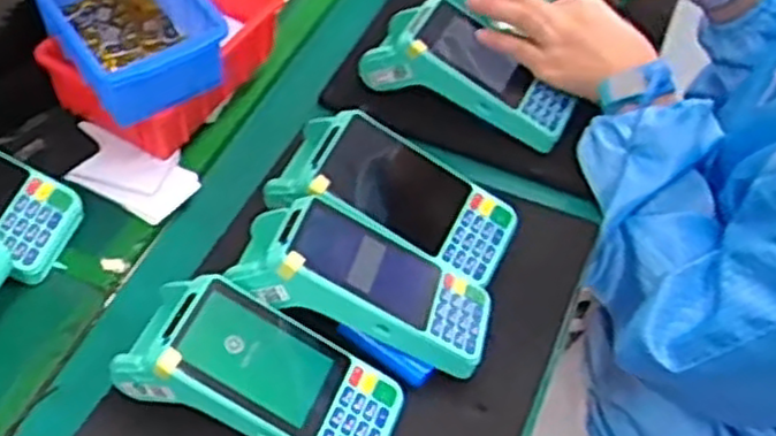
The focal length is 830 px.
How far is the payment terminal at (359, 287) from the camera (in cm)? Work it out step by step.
Edges: (250, 233), (488, 329)
Physical span ~ 17.4 cm
Span in the image = sqrt((488 - 250)**2 + (329 - 233)**2) = 257 px
Distance = focal length * physical span / span in the image = 830 * 17.4 / 257 = 56.2 cm
